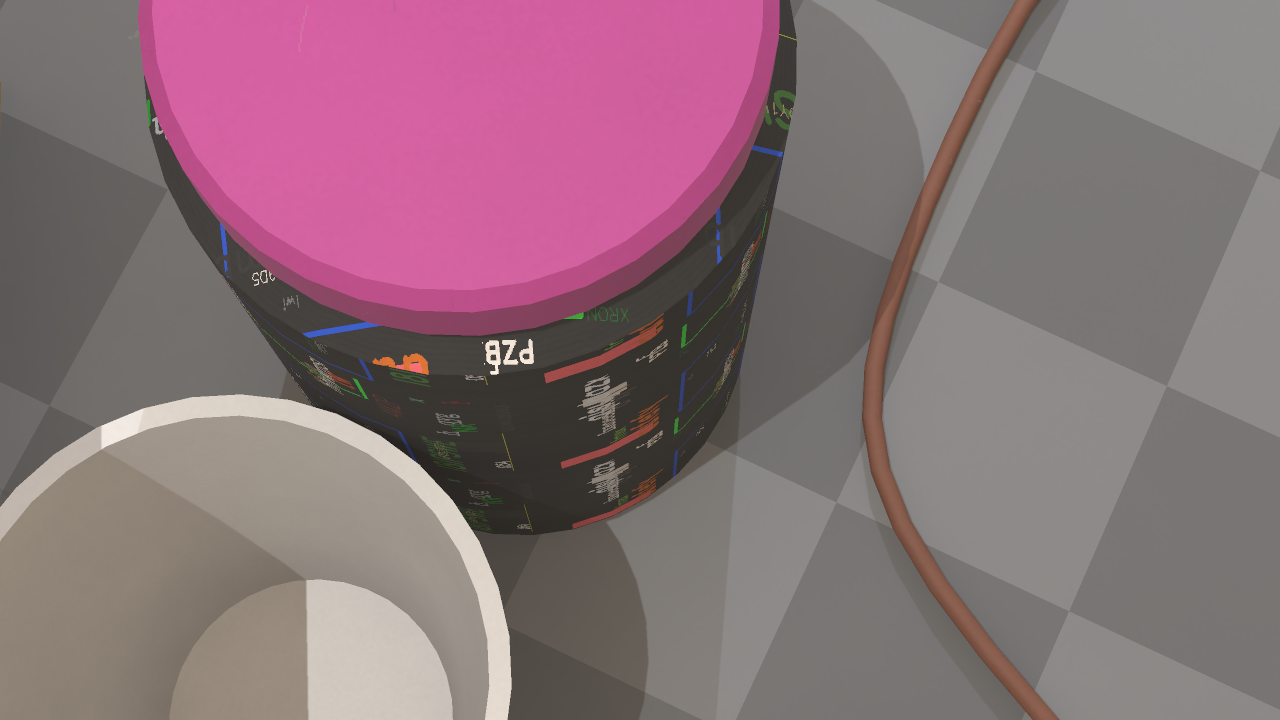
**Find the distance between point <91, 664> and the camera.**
roughly 0.347 m

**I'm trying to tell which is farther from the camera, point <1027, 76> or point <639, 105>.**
point <1027, 76>

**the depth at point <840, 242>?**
roughly 0.405 m

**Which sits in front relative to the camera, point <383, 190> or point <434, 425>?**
point <383, 190>

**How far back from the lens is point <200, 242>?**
roughly 0.267 m

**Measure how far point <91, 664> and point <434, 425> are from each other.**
roughly 0.086 m

